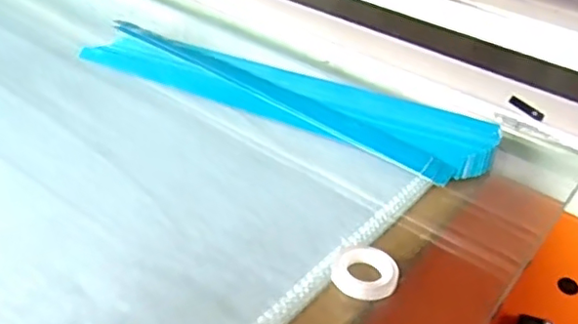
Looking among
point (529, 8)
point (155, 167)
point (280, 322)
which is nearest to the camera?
point (280, 322)

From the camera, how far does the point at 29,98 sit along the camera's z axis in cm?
54.4

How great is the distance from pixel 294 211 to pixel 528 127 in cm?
27.6

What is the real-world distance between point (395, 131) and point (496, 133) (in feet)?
0.296

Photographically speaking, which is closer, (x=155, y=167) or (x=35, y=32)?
(x=155, y=167)

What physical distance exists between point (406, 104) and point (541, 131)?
134mm

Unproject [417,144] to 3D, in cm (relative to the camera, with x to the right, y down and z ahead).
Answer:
(11.2, -1.5, 52.7)

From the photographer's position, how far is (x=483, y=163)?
51.7cm

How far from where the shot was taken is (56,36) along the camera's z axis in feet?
2.117

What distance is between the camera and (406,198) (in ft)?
1.565

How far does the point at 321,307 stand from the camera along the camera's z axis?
38.2 centimetres

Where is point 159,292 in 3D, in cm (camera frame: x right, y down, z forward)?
(-8.1, 8.2, 37.9)

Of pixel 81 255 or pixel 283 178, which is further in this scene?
pixel 283 178

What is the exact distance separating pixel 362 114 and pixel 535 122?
174 millimetres

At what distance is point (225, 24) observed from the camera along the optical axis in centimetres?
77.2

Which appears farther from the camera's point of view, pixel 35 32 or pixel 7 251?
pixel 35 32

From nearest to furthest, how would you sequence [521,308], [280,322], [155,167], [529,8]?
[280,322], [155,167], [529,8], [521,308]

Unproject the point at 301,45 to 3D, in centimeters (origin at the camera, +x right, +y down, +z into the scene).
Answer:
(1.5, -14.2, 73.4)

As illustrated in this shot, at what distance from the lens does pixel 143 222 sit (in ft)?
1.406

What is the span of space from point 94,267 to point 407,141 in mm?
284

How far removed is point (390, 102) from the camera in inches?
22.67

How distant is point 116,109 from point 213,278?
0.220 metres

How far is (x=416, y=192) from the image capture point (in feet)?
1.599
